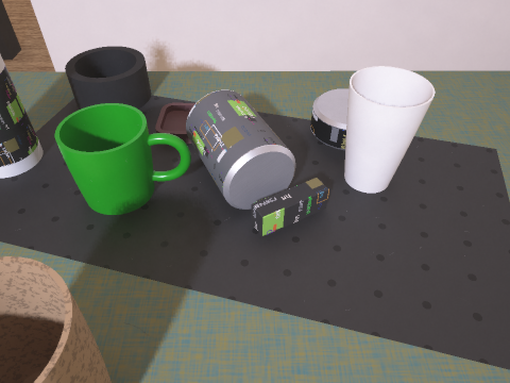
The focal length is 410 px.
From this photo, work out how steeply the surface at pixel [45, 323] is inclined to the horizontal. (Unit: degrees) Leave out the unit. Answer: 87
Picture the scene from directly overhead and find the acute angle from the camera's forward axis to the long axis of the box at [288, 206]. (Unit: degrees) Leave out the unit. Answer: 59
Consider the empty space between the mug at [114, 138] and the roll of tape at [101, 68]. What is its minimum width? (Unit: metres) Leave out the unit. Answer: 0.101
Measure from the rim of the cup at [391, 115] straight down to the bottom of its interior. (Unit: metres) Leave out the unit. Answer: 0.105
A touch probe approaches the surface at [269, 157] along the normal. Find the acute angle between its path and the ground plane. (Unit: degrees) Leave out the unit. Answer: 1
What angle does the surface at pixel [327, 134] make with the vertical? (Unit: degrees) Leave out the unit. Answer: 0
